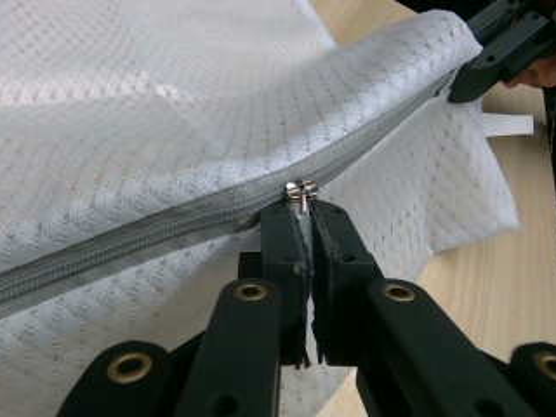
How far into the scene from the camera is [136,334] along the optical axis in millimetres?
97

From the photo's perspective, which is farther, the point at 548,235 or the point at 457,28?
the point at 548,235

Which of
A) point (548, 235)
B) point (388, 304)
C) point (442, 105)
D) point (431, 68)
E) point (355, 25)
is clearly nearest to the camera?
point (388, 304)

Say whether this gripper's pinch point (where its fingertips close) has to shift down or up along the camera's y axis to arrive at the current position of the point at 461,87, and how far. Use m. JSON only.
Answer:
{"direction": "up", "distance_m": 0.061}

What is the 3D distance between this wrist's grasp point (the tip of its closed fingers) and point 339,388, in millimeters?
54

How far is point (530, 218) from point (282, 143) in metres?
0.200

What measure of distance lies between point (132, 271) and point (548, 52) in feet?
0.659

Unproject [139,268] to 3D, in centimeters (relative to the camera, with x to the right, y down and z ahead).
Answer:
(-3.5, 1.5, 9.4)

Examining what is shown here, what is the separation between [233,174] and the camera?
95mm

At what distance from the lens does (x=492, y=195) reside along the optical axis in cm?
18.1

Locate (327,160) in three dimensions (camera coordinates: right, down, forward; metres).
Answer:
(0.015, -0.015, 0.119)

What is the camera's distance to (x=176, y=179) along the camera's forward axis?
9.2 cm

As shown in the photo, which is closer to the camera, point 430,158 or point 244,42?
point 430,158

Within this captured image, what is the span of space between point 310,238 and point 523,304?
0.153 meters

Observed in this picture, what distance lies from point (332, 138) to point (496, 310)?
0.132 m

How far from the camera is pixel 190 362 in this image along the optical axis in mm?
62

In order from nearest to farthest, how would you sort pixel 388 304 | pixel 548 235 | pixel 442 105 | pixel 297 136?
pixel 388 304 → pixel 297 136 → pixel 442 105 → pixel 548 235

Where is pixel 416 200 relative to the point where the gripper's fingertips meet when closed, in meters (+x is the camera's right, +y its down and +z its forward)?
(0.058, -0.011, 0.065)

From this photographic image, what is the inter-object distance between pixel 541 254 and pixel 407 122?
0.410 ft

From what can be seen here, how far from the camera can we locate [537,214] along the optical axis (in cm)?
23.8

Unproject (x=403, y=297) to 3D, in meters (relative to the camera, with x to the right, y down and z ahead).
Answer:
(0.023, 0.016, 0.069)

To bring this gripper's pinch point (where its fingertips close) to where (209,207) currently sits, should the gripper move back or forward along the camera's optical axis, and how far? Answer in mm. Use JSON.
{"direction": "back", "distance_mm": 18}

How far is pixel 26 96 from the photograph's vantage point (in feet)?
0.538

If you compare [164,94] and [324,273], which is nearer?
[324,273]

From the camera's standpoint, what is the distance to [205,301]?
10.7 cm

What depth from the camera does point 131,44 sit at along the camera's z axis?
20.7 centimetres

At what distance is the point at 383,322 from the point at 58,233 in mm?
71
